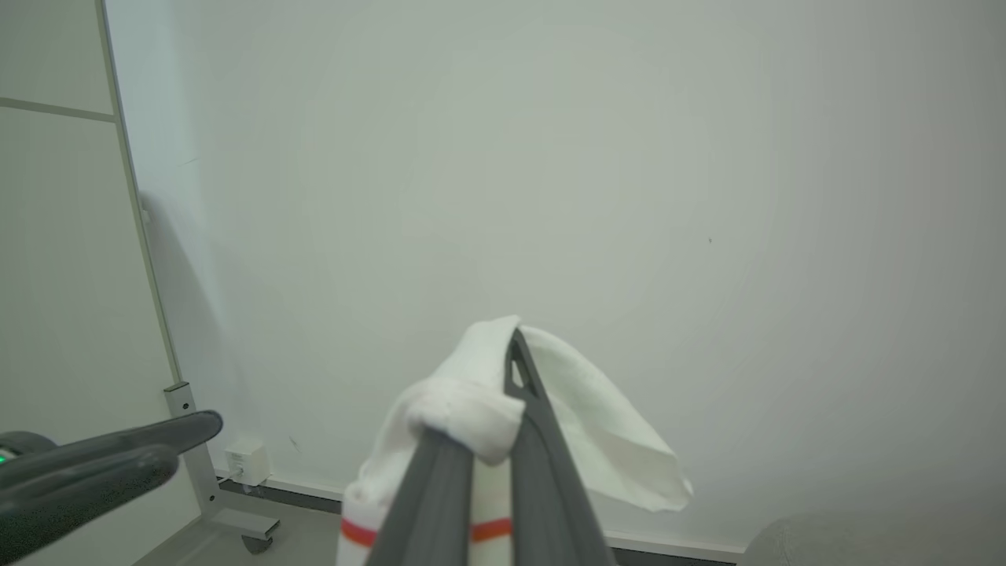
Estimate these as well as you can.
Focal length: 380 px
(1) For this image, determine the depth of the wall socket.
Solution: About 0.917 m.
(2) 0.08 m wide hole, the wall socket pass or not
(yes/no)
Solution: No.
